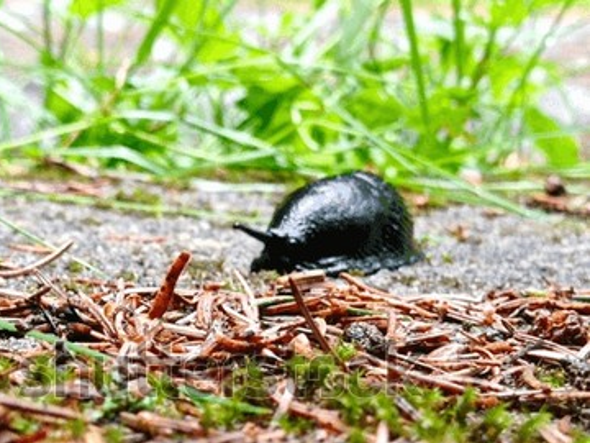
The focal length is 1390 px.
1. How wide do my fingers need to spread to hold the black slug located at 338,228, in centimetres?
2.0 centimetres.
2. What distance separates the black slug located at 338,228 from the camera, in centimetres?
29.9 centimetres.
